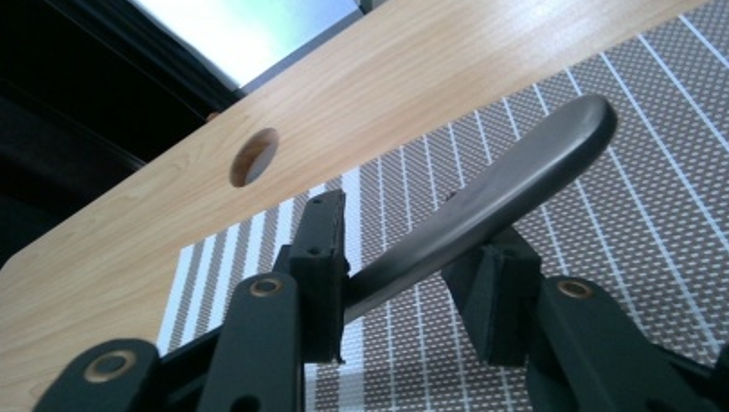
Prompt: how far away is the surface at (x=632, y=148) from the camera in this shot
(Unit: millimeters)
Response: 126

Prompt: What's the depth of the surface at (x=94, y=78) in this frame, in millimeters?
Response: 1184

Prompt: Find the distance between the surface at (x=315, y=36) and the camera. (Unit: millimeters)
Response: 1667

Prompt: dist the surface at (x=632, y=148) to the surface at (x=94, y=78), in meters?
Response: 1.450

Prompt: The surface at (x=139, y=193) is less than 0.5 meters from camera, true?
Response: yes

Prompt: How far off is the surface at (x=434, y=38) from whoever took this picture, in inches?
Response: 8.5

